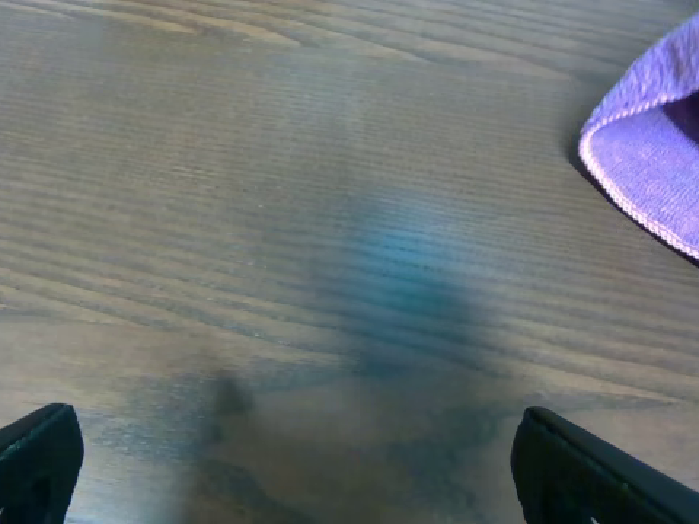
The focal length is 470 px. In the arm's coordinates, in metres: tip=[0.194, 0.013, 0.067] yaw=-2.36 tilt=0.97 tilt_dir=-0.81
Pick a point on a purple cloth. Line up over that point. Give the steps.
Purple cloth: pixel (666, 150)
Going straight down, the gripper lands at: (280, 471)
Error right in the picture ≈ 0.192 m
Error up in the picture ≈ 0.151 m
Picture right, in the arm's axes = (cos(yaw), sin(yaw)) = (cos(-2.36), sin(-2.36)) = (-0.710, -0.704)
Picture up, in the arm's axes = (-sin(yaw), cos(yaw)) = (0.704, -0.710)
Move = error right × picture right + error up × picture up = 0.192 × (-0.710, -0.704) + 0.151 × (0.704, -0.710) = (-0.030, -0.242) m
New position = tip + move = (0.194, 0.013) + (-0.030, -0.242) = (0.164, -0.229) m
Distance to move = √((-0.030)² + (-0.242)²) = 0.244 m
Lined up to begin with (within 0.02 m)? 0.244 ≥ 0.02, so no
